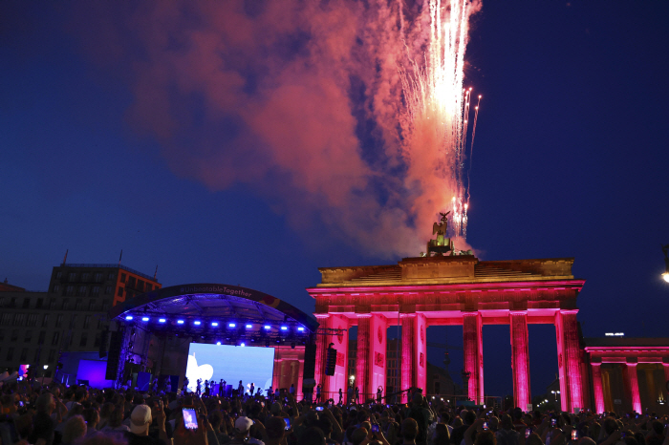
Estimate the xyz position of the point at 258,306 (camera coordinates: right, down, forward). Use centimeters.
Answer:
(-540, 594, 3559)

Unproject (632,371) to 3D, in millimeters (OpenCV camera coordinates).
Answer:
(25861, 12993, 43500)

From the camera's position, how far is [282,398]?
25.5 metres

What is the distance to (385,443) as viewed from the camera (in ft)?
21.3

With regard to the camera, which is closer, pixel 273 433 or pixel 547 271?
pixel 273 433

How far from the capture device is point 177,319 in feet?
122

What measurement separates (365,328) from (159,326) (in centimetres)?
1845

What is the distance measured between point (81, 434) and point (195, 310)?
34739 mm

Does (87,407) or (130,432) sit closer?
(130,432)

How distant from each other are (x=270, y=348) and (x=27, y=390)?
23.2 meters

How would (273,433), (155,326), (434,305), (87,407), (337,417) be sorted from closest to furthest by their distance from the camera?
(273,433) → (87,407) → (337,417) → (155,326) → (434,305)

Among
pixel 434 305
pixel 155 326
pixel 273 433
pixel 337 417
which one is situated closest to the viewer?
pixel 273 433

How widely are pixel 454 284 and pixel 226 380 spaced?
21.2 metres

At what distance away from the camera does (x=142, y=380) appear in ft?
117

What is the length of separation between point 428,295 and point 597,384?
1612 centimetres

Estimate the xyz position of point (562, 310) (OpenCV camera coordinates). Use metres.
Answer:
(19.16, 7.43, 42.09)

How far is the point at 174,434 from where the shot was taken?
612cm

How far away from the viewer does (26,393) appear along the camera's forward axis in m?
14.4

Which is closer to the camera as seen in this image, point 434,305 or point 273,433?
point 273,433

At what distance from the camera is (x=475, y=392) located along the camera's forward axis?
4184 centimetres

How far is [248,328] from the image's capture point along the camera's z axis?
3919 centimetres

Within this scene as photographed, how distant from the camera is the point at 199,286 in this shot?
33656 mm

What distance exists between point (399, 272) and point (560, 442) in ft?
129
